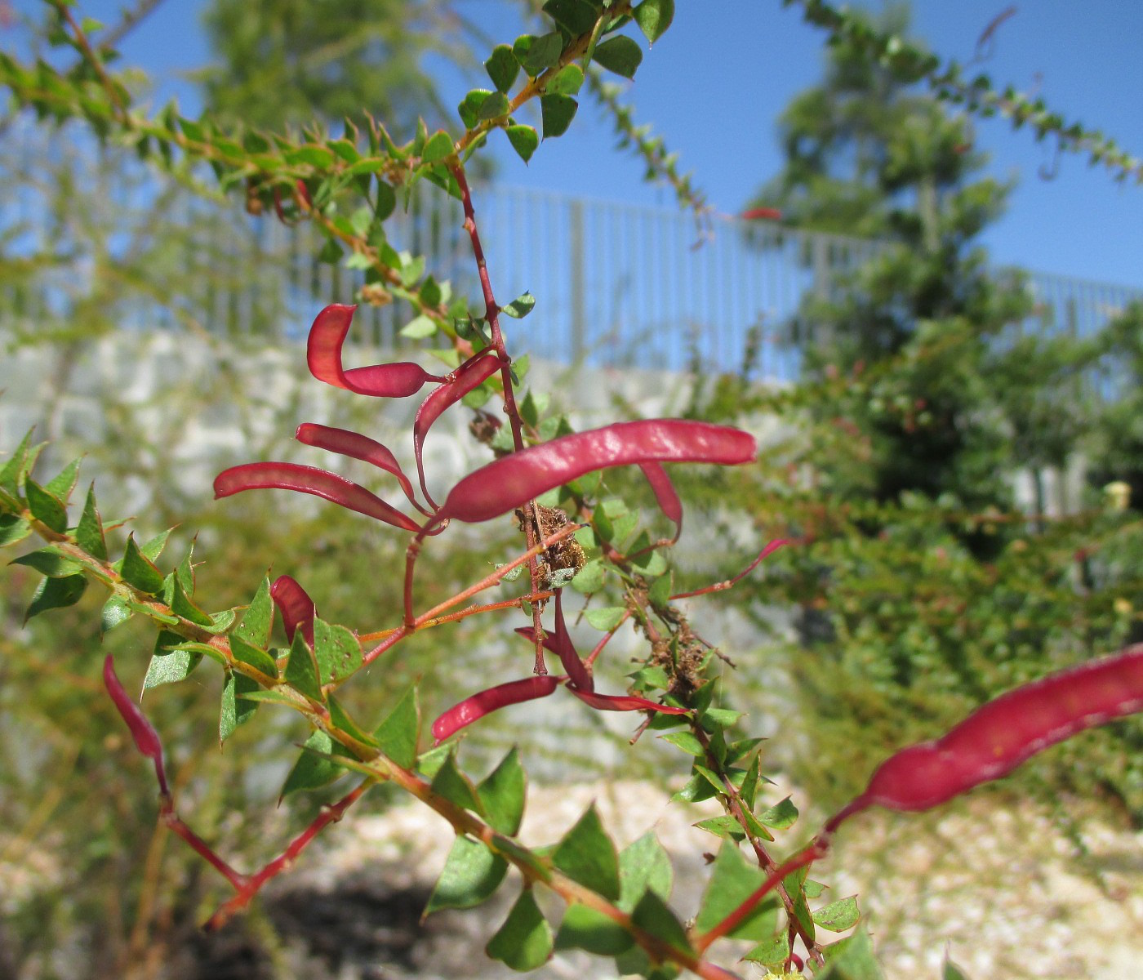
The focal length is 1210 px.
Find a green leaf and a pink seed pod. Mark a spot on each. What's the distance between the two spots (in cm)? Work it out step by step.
Green leaf: at (734, 894), depth: about 13.9 cm
Pink seed pod: at (589, 457), depth: about 15.5 cm
Gap in the image plane: about 5.3 cm
Depth gap = 15.5 - 13.9 = 1.6 cm
Distance = sqrt(gap in the image plane^2 + depth gap^2) = sqrt(5.3^2 + 1.6^2) = 5.5 cm
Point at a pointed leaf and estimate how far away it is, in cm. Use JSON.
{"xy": [589, 856], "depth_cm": 14.5}
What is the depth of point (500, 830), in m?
0.158
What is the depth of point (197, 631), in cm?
18.1
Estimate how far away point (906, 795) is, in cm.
13.3
